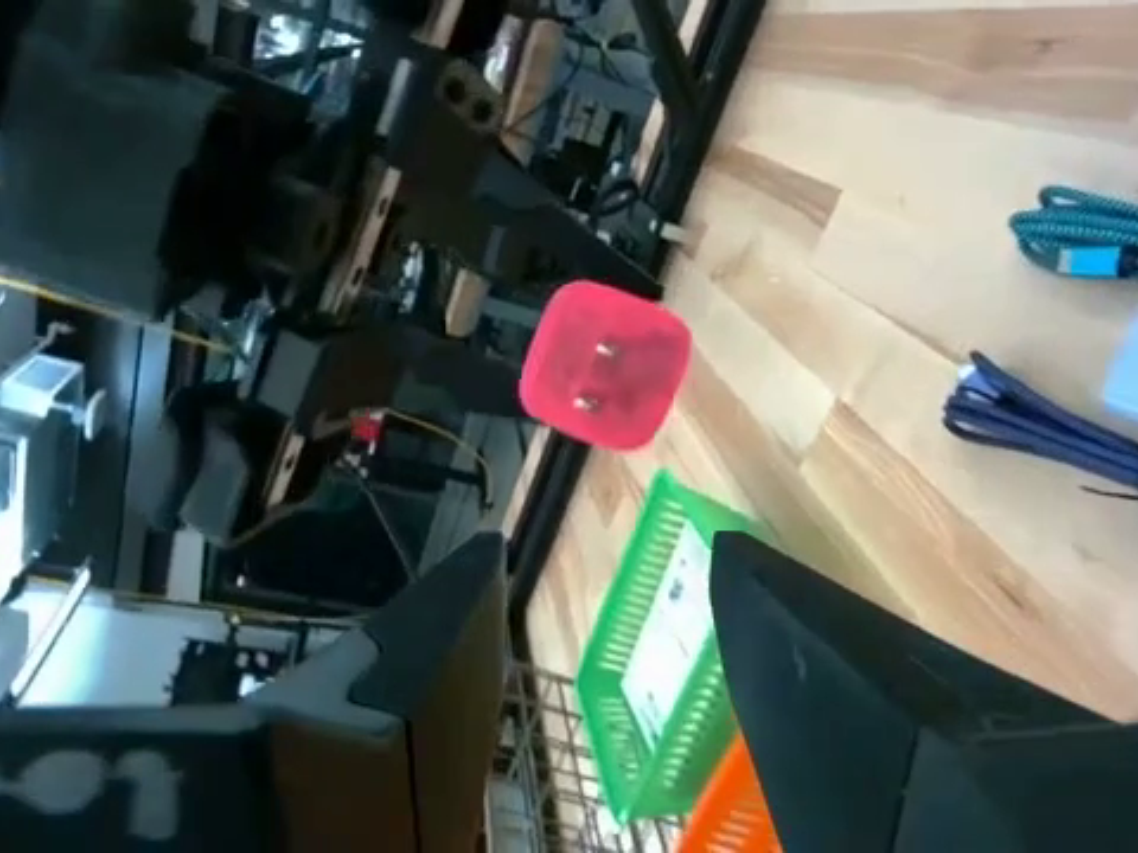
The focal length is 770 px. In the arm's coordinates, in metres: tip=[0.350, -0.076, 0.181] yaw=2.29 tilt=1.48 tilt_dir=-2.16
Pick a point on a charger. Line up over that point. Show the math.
Charger: pixel (608, 363)
Where the gripper would land: right of the picture
Offset right in the picture: about -0.007 m
Offset up in the picture: about 0.071 m
Picture right, in the arm's axes = (cos(yaw), sin(yaw)) = (cos(2.29), sin(2.29)) = (-0.659, 0.752)
Picture up, in the arm's axes = (-sin(yaw), cos(yaw)) = (-0.752, -0.659)
Move = offset right * picture right + offset up * picture up = -0.007 * (-0.659, 0.752) + 0.071 * (-0.752, -0.659) = (-0.049, -0.052) m
Goal = tip + move = (0.350, -0.076) + (-0.049, -0.052) = (0.301, -0.128) m
Length of the move = sqrt((-0.049)^2 + (-0.052)^2) = 0.071 m
Lined up before moving (within 0.02 m)? 0.071 >= 0.02, so no
